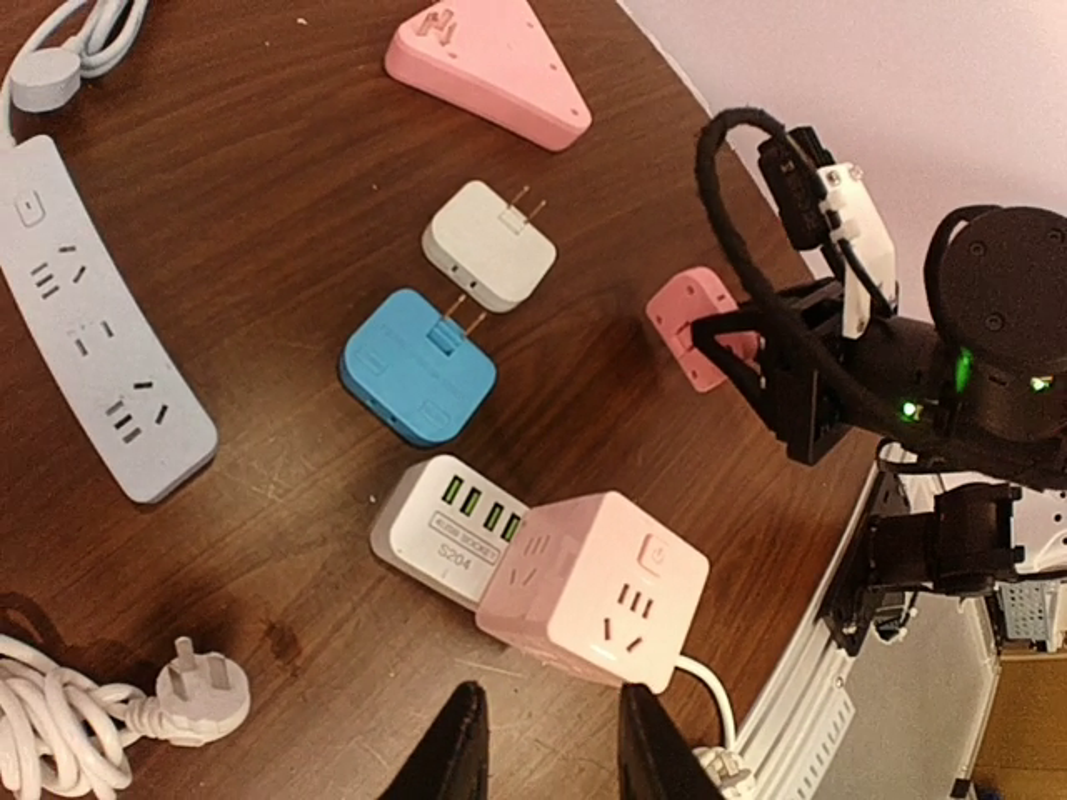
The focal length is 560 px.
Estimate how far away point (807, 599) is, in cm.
38.8
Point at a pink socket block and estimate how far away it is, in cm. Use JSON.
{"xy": [594, 590], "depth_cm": 18.4}
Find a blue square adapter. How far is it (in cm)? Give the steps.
Position in the image: (412, 367)
Opposite edges: (365, 322), (475, 412)
Apparent size = sqrt((475 - 365)**2 + (412 - 322)**2) = 142 px
True size ~ 6.5 cm
Depth = focal length * true size / apparent size = 560 * 6.5 / 142 = 25.6 cm
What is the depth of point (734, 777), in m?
0.274
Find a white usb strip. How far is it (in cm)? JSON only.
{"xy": [150, 429], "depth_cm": 17.2}
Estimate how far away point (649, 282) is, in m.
0.365
